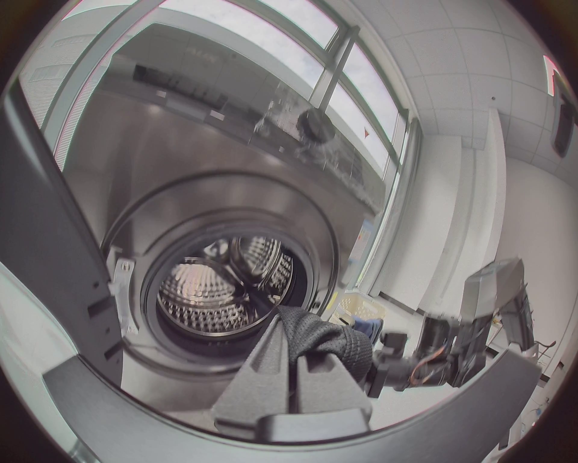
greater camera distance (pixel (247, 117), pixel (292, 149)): Pixel (292, 149)
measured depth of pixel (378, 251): 194.6 cm
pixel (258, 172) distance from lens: 19.7 cm
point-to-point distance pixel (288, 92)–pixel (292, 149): 8.9 cm
